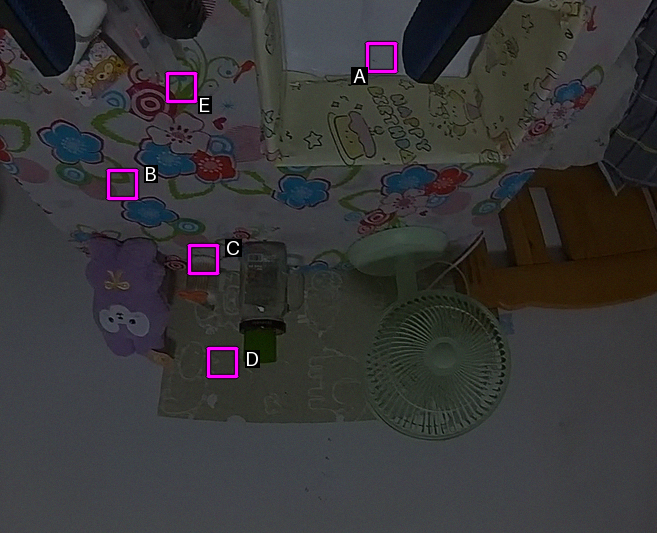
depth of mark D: 74.1 centimeters
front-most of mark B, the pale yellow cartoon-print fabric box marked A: the pale yellow cartoon-print fabric box marked A
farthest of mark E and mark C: mark C
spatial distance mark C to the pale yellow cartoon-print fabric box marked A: 51.1 centimeters
